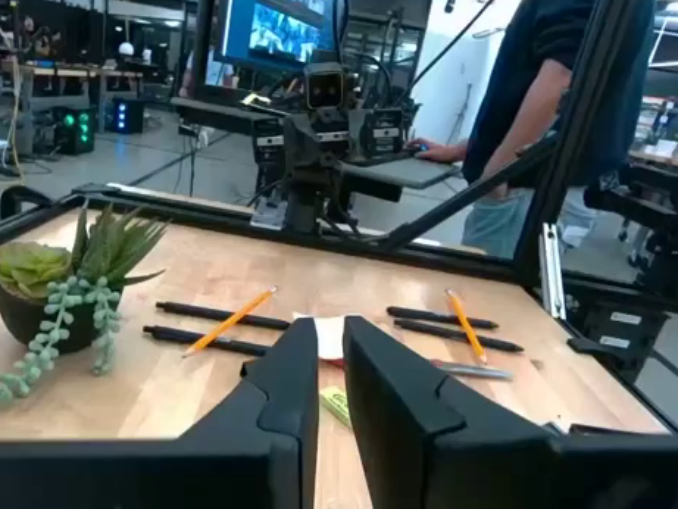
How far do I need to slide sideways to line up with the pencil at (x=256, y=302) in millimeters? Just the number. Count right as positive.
-39

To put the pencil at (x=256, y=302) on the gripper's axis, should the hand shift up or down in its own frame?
down

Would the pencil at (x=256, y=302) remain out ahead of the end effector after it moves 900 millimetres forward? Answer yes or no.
No.

